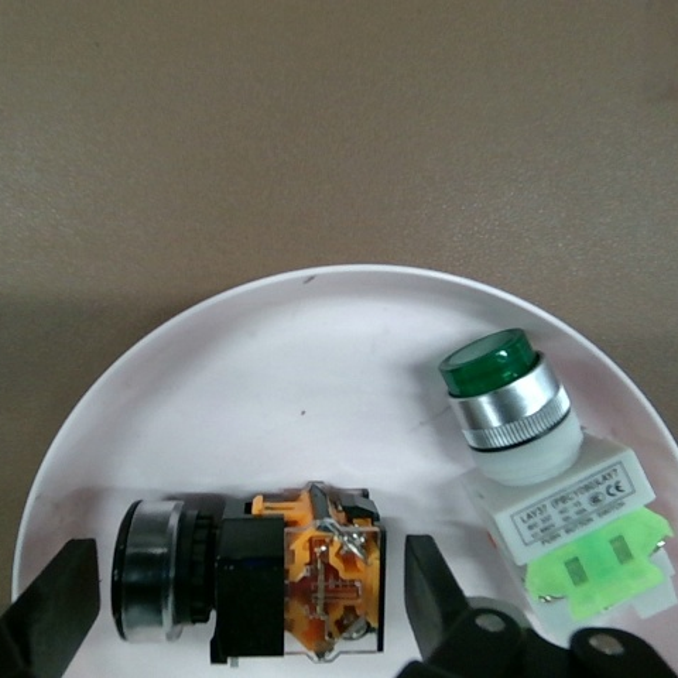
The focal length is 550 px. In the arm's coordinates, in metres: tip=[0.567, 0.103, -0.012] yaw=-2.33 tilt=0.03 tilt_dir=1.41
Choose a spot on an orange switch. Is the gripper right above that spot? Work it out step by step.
Orange switch: at (300, 581)
Where the gripper would land: (254, 552)
Error right in the image ≈ 0.014 m
Error up in the image ≈ 0.007 m, after correcting for the viewing angle (in raw pixels, the point is below the landing spot)
Image right, in the arm's axes = (cos(yaw), sin(yaw)) = (cos(-2.33), sin(-2.33)) = (-0.688, -0.725)
Image up, in the arm's axes = (-sin(yaw), cos(yaw)) = (0.725, -0.688)
Move = error right * image right + error up * image up = 0.014 * (-0.688, -0.725) + 0.007 * (0.725, -0.688) = (-0.005, -0.015) m
Goal = tip + move = (0.567, 0.103) + (-0.005, -0.015) = (0.562, 0.088) m
Length of the move = sqrt((-0.005)^2 + (-0.015)^2) = 0.016 m
Lined up (within 0.02 m)? 0.016 < 0.02, so yes
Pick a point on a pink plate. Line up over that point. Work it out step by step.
Pink plate: at (300, 355)
Where the gripper would land: (254, 552)
Error right in the image ≈ 0.015 m
Error up in the image ≈ 0.060 m
Image right, in the arm's axes = (cos(yaw), sin(yaw)) = (cos(-2.33), sin(-2.33)) = (-0.688, -0.725)
Image up, in the arm's axes = (-sin(yaw), cos(yaw)) = (0.725, -0.688)
Move = error right * image right + error up * image up = 0.015 * (-0.688, -0.725) + 0.060 * (0.725, -0.688) = (0.033, -0.052) m
Goal = tip + move = (0.567, 0.103) + (0.033, -0.052) = (0.600, 0.051) m
Length of the move = sqrt(0.033^2 + (-0.052)^2) = 0.062 m
Lined up to begin with (within 0.02 m)? 0.062 >= 0.02, so no
